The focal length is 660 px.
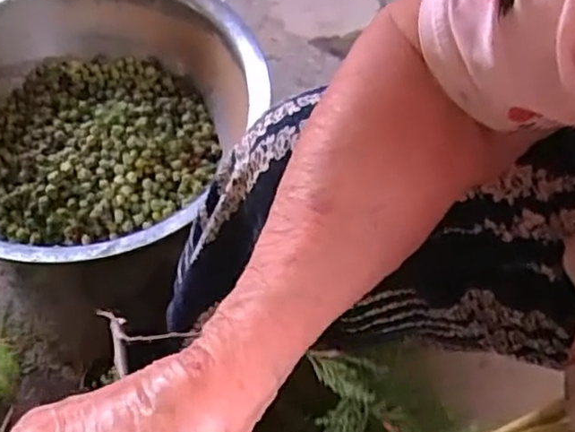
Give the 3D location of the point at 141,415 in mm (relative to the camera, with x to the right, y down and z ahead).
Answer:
(-51, 70, 231)

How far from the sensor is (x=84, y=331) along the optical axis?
786mm

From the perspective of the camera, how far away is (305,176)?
11.70 inches

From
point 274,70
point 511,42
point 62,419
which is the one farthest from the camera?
point 274,70

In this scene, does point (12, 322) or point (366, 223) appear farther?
point (12, 322)

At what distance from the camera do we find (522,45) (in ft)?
0.941

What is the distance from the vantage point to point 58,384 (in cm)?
72.3

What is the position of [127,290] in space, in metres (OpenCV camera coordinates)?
(-0.202, 0.095, 0.821)

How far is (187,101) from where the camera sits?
91.1 centimetres

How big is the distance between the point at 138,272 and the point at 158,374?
591 mm

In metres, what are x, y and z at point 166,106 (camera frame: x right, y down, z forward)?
(-0.166, -0.151, 0.894)

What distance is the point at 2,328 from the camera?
753mm

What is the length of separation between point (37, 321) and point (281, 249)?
0.579 m

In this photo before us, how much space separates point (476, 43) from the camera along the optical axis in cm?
29.3

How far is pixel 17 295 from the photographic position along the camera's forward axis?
0.771 metres

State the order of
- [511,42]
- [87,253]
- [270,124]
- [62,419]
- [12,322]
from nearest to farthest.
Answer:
[62,419] → [511,42] → [270,124] → [87,253] → [12,322]

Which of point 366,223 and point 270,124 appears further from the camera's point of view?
point 270,124

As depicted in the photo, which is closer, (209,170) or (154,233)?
(154,233)

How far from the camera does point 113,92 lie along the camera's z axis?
89.1 centimetres

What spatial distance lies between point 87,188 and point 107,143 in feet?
0.216

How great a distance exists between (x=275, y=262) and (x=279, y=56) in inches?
30.62

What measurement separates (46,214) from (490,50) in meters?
0.621

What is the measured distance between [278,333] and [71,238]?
576 mm
